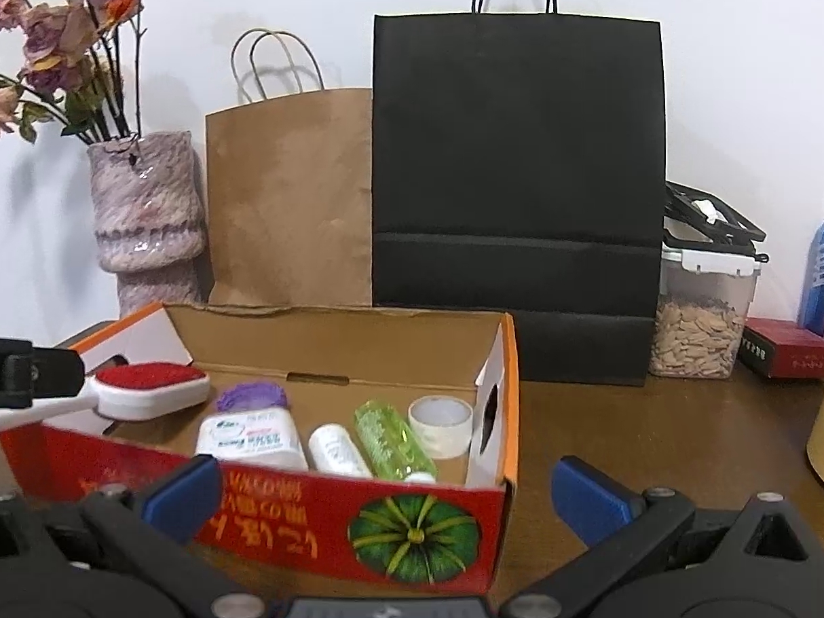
Compare the depth of the green bottle located at (393, 449) and the blue can; which is closer to the camera?
Answer: the green bottle
Estimate the true distance between the blue can located at (819, 320) and the tape roll located at (438, 421).
Answer: 479 mm
Before I do anything, I need to know how wide the tape roll located at (438, 421) is.
Answer: 40 mm
